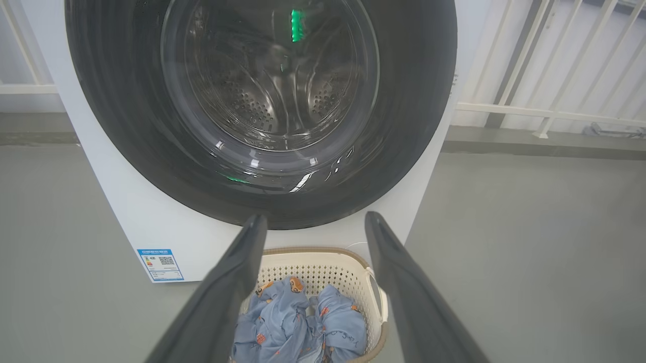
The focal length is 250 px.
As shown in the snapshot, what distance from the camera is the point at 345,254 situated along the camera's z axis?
0.517 metres

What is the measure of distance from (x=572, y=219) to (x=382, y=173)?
0.961 meters

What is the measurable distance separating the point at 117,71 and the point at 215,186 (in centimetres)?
19.5

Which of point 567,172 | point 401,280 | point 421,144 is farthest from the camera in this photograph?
point 567,172

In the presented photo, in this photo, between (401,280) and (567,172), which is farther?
(567,172)

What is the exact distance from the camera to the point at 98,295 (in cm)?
53.2

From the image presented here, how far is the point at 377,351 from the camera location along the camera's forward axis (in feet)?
1.192

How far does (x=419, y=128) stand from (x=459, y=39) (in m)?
0.139

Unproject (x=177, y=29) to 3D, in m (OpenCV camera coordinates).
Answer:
(-0.186, -0.190, 0.313)

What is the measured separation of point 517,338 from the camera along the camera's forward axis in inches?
20.26

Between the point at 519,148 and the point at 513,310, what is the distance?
3.489 feet

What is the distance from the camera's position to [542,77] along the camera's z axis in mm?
1225

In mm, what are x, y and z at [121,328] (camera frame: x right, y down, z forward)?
(-399, 304, 479)

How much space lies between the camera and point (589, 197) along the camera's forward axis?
3.297ft

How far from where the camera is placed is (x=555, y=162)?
1.279 m

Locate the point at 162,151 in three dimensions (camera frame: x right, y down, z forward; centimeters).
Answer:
(-23.2, -3.7, 36.0)

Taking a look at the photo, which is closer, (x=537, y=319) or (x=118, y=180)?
(x=118, y=180)

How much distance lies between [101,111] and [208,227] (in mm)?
254

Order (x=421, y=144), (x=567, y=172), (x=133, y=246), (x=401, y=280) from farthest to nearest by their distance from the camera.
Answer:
(x=567, y=172), (x=133, y=246), (x=421, y=144), (x=401, y=280)

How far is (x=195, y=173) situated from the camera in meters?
0.385

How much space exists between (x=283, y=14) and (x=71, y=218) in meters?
0.872

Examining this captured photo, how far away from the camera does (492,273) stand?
657 millimetres
